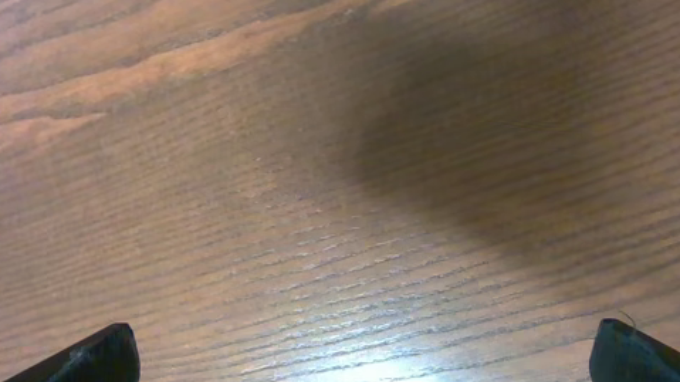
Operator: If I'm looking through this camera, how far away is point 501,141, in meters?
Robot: around 0.180m
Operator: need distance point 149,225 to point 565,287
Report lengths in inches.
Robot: around 7.2in
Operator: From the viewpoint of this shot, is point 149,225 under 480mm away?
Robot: yes
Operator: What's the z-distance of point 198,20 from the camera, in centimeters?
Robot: around 22.2cm
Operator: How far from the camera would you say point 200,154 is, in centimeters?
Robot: around 21.5cm
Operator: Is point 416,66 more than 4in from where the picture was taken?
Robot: yes
